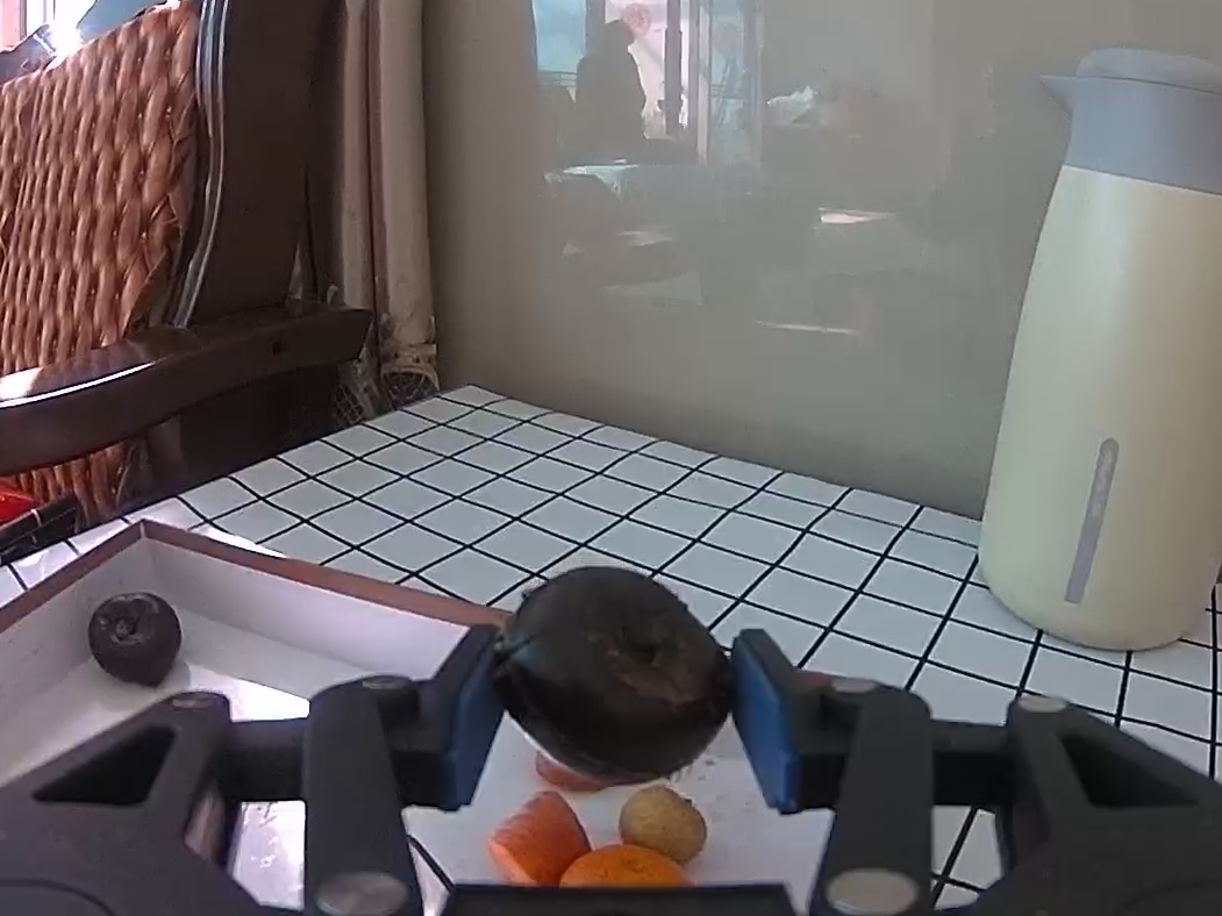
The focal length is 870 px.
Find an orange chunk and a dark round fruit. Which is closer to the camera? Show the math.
Orange chunk: pixel (541, 838), depth ~ 23.0 cm
Dark round fruit: pixel (620, 675), depth ~ 12.6 cm
Comparison: 12.6 < 23.0
Answer: dark round fruit
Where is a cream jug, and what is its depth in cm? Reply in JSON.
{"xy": [1149, 362], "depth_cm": 31.1}
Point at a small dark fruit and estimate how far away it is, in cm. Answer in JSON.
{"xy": [134, 635], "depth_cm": 31.4}
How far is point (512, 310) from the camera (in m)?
0.688
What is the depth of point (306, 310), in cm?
63.7
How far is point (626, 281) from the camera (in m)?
0.618
